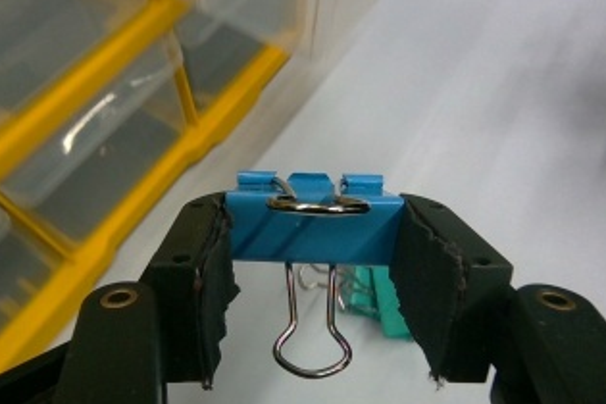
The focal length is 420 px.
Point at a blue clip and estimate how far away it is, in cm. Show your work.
Position in the image: (274, 235)
Opposite edges: (231, 215), (398, 221)
Span in pixels = √((398 - 231)² + (221 - 215)²) = 167 px
Real span ≈ 3.8 cm
Depth = focal length × real span / span in pixels = 420 × 3.8 / 167 = 9.6 cm
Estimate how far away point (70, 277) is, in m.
0.243
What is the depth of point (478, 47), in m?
0.362
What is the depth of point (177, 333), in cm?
7.2
